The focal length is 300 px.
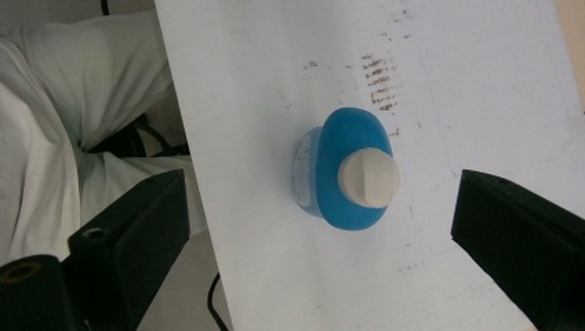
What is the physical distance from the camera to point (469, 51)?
37.9 cm

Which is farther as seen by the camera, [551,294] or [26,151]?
[26,151]

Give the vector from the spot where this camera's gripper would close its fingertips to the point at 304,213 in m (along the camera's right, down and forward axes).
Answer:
(0.005, 0.049, 0.238)

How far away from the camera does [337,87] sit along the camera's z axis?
0.359m

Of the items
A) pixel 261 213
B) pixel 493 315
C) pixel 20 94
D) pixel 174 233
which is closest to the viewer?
pixel 174 233

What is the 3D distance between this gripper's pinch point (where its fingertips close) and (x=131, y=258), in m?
0.066

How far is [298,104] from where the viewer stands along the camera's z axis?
1.161 feet

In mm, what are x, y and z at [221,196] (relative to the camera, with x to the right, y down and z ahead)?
(-80, 36, 341)

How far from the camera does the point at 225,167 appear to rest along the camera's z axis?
13.51 inches

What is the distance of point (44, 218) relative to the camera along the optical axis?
390mm

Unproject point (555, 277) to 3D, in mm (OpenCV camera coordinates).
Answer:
(56, 24, 63)

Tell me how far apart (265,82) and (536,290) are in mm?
321

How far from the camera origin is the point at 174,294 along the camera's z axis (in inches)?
37.40

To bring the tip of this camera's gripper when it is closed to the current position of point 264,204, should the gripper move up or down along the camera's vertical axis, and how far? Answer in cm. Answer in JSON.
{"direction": "down", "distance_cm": 3.9}

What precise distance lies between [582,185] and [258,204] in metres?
0.419

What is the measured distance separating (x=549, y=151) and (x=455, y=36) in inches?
7.56

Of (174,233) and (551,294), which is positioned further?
(174,233)

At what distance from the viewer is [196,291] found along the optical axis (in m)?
0.960

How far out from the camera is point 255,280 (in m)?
0.342

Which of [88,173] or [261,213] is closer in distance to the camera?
[261,213]

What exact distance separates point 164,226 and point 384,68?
348 mm

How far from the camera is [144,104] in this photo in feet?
1.712

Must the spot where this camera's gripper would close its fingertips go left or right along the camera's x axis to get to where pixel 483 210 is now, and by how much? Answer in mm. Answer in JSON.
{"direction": "right", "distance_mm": 45}

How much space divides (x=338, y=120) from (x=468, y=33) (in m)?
0.298

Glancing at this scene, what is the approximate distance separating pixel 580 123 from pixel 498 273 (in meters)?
0.456

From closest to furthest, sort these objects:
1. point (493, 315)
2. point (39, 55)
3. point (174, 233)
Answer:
1. point (174, 233)
2. point (493, 315)
3. point (39, 55)

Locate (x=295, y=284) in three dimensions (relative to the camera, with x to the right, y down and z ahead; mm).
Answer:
(5, 138, 346)
